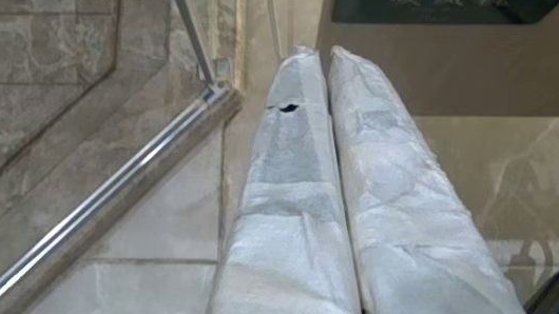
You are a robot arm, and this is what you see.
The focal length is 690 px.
I'd like the distance from the camera to the surface at (10, 179). (Unit: centimetres) A rough figure will do.

58

Please report the distance between the lens and the surface at (250, 51). (Unit: centimetres) A rough figure will do.

62

What's the camera depth reading for the surface at (135, 17) (centimetres)? A rough figure will do.

62

the depth at the surface at (89, 96) (centimetres)? A rough figure will do.

60

What's the distance to the surface at (16, 268) from the camera position (centimetres)? A rough figure will do.

55

Find the depth of the surface at (138, 196). (Unit: centimetres) A rough figure will do.

59

